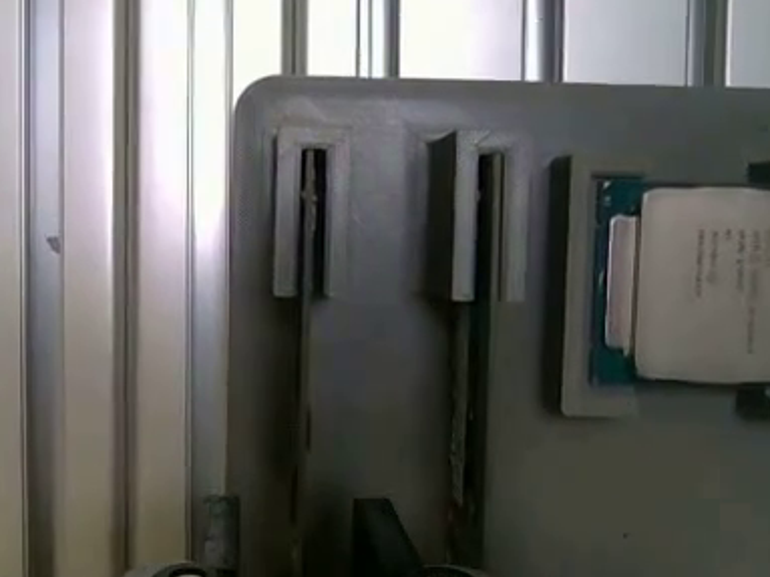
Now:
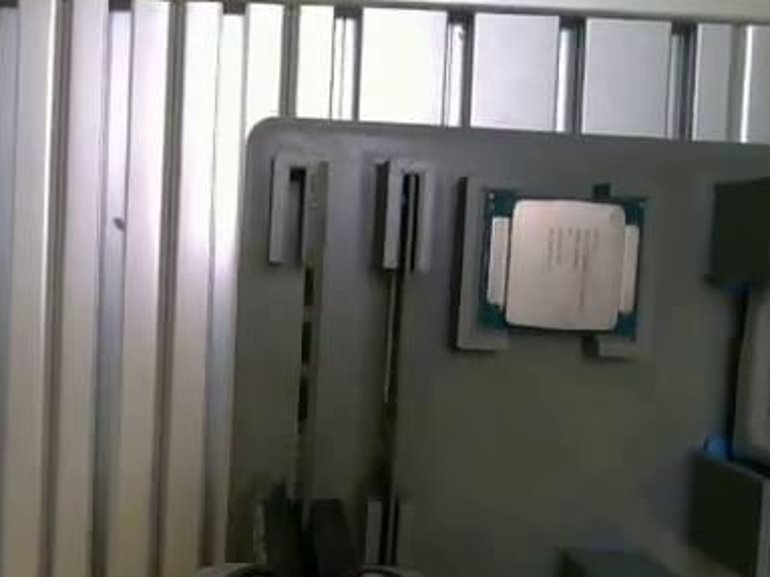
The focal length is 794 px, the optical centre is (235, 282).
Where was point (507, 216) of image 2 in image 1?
[632, 214]
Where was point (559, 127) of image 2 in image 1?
[691, 81]
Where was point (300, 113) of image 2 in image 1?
[313, 70]
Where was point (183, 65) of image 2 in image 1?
[139, 7]
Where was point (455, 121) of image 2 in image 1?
[540, 77]
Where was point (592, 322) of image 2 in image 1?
[765, 371]
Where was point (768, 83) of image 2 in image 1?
out of view
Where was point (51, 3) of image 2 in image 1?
out of view
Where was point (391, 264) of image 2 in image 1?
[463, 293]
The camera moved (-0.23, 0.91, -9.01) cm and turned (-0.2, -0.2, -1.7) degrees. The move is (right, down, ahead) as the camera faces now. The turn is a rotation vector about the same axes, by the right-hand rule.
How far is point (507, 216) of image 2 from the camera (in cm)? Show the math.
Match in image 1: (632, 214)
Lens distortion: small
With the camera's turn undone = (632, 214) rotated by (0.2, 0.2, 1.7) degrees = (637, 223)
Disparity in x = 637 - 507 = 130 px
Pixels from centre = 637 - 235 = 402 px
Depth = (focal length * move right - pixels from centre * move ahead) / disparity = (794 * (-0.23) - 402 * (-9.01)) / 130 = (-182.62 - (-3622.02)) / 130 = 3439.4 / 130 = 26.5 cm
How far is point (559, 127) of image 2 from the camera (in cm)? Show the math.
Match in image 1: (691, 81)
Lens distortion: small
With the camera's turn undone = (691, 81) rotated by (0.2, 0.2, 1.7) degrees = (701, 91)
Disparity in x = 701 - 559 = 142 px
Pixels from centre = 701 - 235 = 466 px
Depth = (focal length * move right - pixels from centre * move ahead) / disparity = (794 * (-0.23) - 466 * (-9.01)) / 142 = (-182.62 - (-4198.66)) / 142 = 4016.04 / 142 = 28.3 cm
